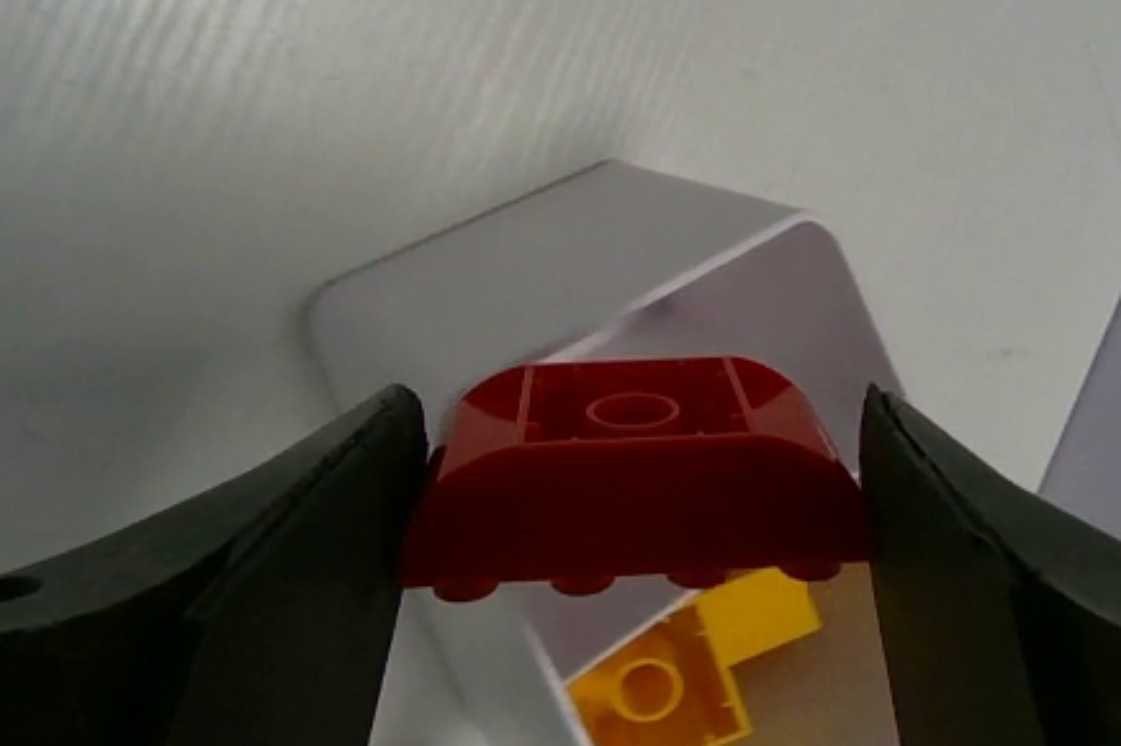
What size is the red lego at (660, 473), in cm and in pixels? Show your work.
Physical size ≈ 5.2 cm
Edges: (428, 486), (838, 464)
Size in pixels = sqrt((838 - 428)^2 + (486 - 464)^2) = 411 px
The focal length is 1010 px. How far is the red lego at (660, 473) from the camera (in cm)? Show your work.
Depth = focal length * physical size / size in pixels = 1010 * 5.2 / 411 = 12.8 cm
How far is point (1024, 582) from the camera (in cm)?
8.1
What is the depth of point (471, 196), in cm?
23.6
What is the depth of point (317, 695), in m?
0.104
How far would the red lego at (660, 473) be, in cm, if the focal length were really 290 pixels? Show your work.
Depth = focal length * physical size / size in pixels = 290 * 5.2 / 411 = 3.7 cm
